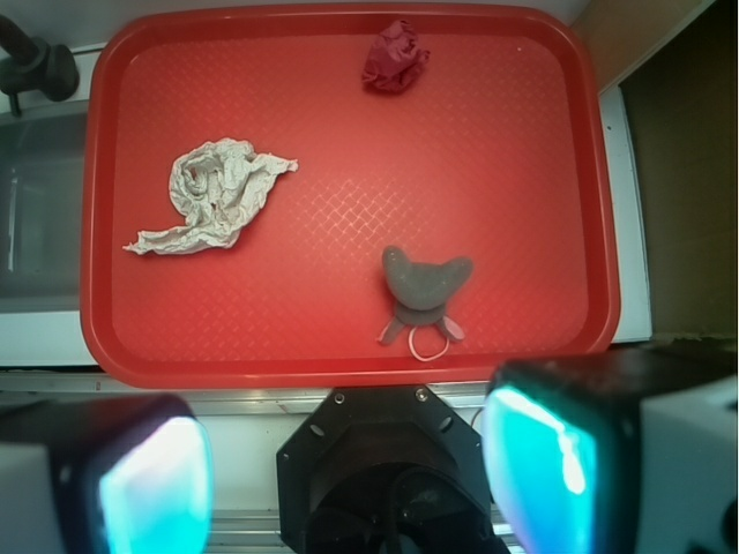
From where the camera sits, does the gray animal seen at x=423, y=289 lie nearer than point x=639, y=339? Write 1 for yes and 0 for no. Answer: 1
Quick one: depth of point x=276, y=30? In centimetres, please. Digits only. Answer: 31.0
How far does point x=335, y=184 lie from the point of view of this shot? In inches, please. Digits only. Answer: 11.9
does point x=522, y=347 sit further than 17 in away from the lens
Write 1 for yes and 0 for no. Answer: 0
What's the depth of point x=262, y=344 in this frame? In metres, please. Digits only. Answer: 0.292
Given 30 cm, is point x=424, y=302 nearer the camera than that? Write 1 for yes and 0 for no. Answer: 1
